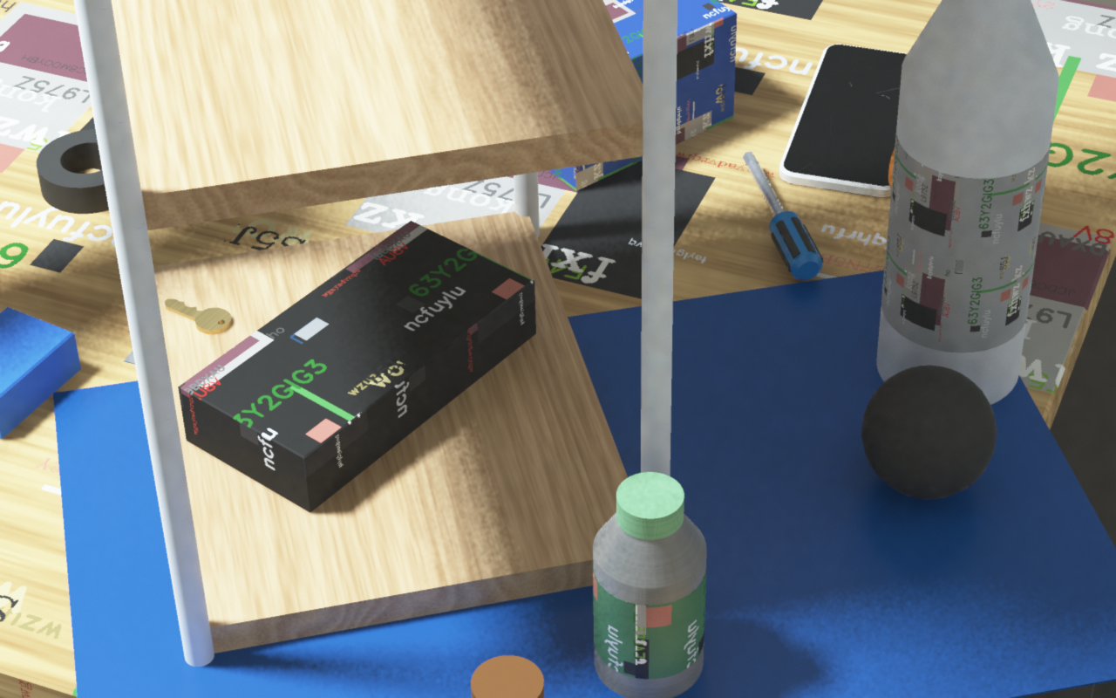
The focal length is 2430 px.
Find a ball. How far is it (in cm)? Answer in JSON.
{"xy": [928, 432], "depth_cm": 117.8}
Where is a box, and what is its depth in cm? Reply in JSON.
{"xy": [357, 364], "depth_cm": 122.6}
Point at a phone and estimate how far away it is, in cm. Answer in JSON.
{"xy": [847, 123], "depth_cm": 146.7}
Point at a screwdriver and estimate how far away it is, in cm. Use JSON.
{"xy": [786, 229], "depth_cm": 136.6}
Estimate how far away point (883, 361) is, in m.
1.287
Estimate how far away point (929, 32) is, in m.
1.165
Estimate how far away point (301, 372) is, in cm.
122.1
